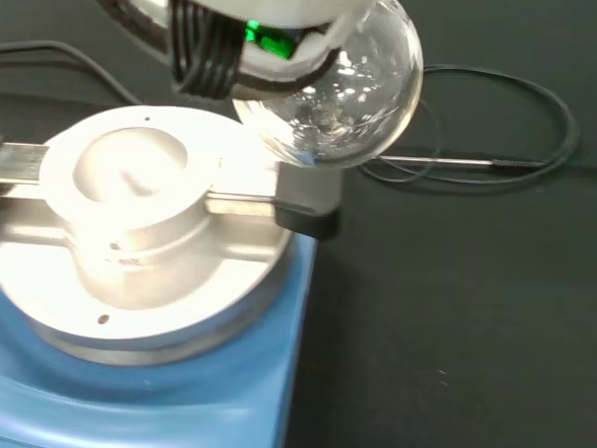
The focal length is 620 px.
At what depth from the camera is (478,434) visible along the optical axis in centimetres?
32.0

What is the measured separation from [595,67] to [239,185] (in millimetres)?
379

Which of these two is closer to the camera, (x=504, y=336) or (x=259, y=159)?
(x=259, y=159)

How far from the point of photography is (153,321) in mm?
262

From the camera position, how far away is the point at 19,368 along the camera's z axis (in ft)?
0.927

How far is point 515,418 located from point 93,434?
0.685ft

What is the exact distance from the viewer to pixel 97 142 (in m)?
0.294

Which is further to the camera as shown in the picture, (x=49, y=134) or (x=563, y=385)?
(x=49, y=134)

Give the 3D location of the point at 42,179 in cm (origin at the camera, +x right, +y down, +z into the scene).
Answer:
(-11.3, -2.0, 27.7)

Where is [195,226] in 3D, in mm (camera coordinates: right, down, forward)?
(-46, 1, 279)

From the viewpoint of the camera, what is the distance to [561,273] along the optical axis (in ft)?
1.259

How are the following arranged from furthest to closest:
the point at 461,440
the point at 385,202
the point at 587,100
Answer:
the point at 587,100 > the point at 385,202 > the point at 461,440

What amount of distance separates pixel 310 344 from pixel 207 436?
0.106 meters

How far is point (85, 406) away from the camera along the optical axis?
0.269 metres

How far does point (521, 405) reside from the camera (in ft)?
1.083

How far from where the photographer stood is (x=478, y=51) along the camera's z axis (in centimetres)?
52.9

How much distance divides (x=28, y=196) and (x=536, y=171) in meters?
0.329
